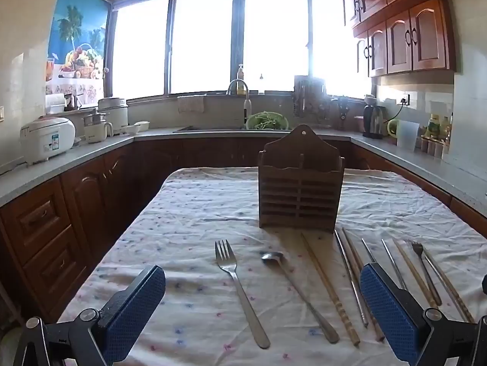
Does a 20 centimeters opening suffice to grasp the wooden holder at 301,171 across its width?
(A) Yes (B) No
A
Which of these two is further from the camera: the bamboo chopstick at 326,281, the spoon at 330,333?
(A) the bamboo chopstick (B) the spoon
A
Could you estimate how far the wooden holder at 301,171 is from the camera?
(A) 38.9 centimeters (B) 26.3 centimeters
A
